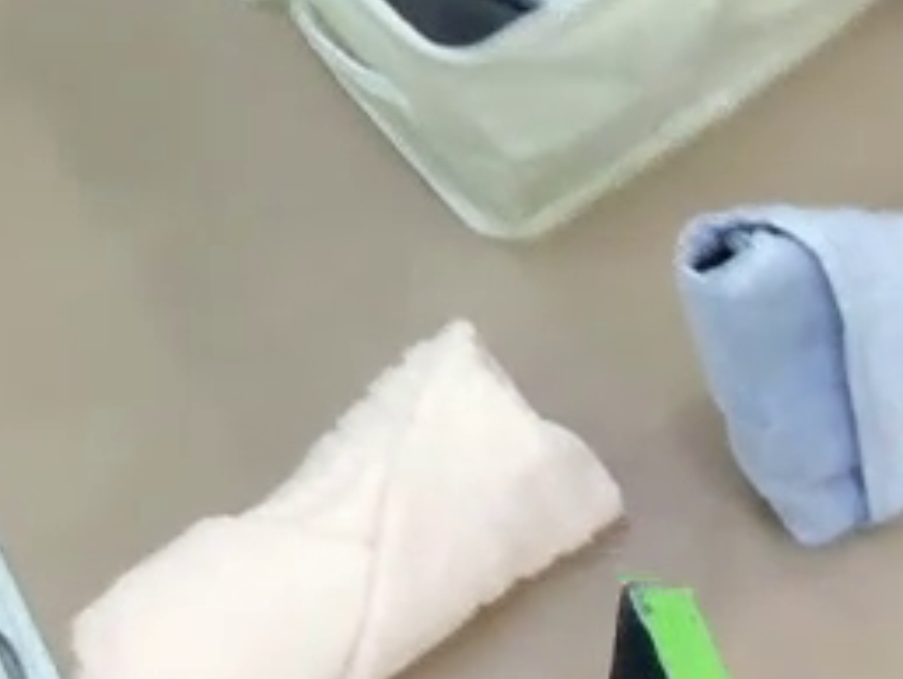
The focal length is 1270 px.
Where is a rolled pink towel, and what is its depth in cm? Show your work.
Pixel: (344, 554)
Edges: (270, 494), (406, 667)
Span in the image = sqrt((406 - 270)^2 + (667 - 494)^2) = 220 px
Real span ≈ 8.8 cm
Depth = focal length * real span / span in the image = 1270 * 8.8 / 220 = 50.8 cm
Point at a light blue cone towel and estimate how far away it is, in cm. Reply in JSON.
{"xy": [876, 348], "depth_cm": 39.7}
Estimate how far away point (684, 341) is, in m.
0.56
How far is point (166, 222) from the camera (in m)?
0.68
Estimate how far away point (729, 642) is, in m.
0.48
